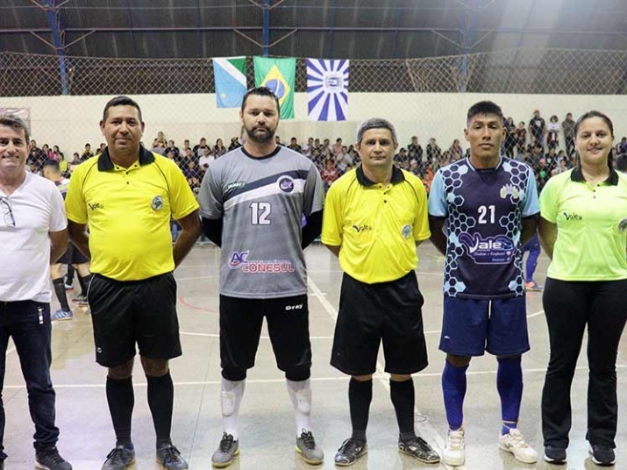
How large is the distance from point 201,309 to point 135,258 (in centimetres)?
474

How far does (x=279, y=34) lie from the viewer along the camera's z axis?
20.5 metres

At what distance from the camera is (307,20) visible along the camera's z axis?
66.6 feet

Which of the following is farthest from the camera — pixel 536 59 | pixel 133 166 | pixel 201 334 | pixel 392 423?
pixel 536 59

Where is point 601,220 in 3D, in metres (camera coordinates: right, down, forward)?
(1.60, -0.08, 3.46)

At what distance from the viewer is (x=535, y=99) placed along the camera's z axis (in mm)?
18329

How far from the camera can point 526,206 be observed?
360cm

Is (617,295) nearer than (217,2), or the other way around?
(617,295)

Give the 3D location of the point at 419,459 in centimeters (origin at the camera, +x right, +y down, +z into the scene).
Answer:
(62, 130, 358)

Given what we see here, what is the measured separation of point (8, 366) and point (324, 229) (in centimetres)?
357

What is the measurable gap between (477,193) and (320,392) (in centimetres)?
213

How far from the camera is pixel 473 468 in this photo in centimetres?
349

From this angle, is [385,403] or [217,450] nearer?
[217,450]

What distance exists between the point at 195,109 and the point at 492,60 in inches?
360

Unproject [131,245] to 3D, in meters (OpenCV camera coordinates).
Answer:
(-1.00, 0.06, 3.33)

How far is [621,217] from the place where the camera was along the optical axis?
347cm

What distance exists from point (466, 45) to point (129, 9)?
11.0m

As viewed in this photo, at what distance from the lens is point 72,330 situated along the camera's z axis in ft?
22.3

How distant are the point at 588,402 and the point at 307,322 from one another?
1731 millimetres

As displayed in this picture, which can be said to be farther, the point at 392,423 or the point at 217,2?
the point at 217,2

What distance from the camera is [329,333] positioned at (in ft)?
21.9

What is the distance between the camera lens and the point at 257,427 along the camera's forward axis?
13.4ft

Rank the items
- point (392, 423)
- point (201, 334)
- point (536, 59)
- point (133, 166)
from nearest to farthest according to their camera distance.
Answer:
point (133, 166) → point (392, 423) → point (201, 334) → point (536, 59)
